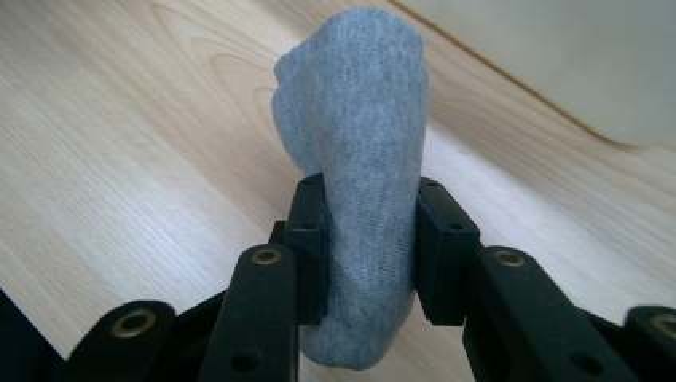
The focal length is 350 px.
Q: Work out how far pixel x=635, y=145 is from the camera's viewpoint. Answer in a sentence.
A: Looking through the camera, pixel x=635, y=145 is about 14.7cm away.
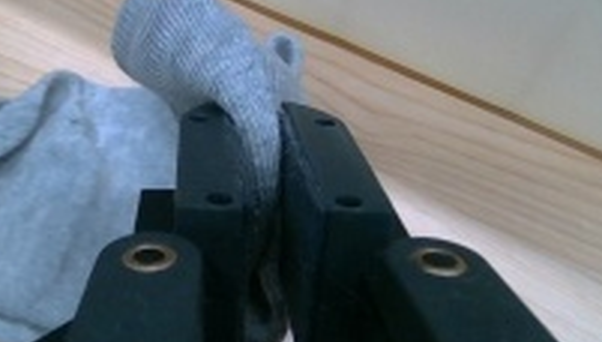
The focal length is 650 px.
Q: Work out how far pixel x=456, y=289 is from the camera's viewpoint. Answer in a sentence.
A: Looking through the camera, pixel x=456, y=289 is about 6.6cm away.
